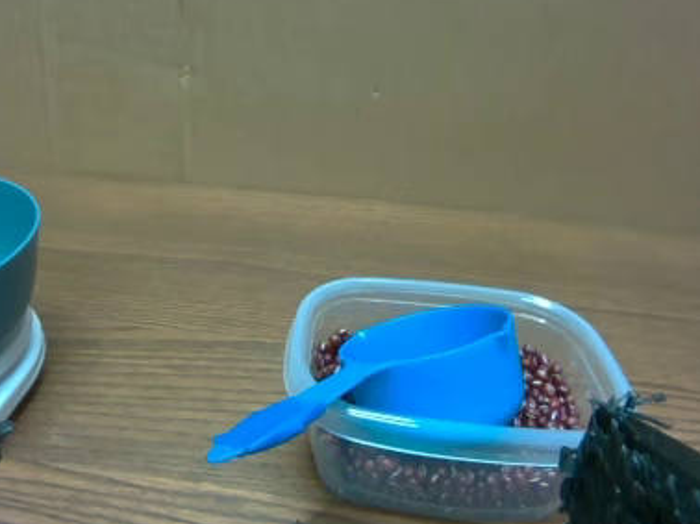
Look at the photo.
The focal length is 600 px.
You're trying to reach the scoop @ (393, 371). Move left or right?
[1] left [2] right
2
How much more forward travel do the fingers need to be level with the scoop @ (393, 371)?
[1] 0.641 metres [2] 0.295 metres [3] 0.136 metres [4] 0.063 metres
3
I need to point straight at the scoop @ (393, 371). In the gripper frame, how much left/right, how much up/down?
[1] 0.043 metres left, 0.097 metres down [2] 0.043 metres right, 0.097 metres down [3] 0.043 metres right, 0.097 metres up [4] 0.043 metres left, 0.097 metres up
2
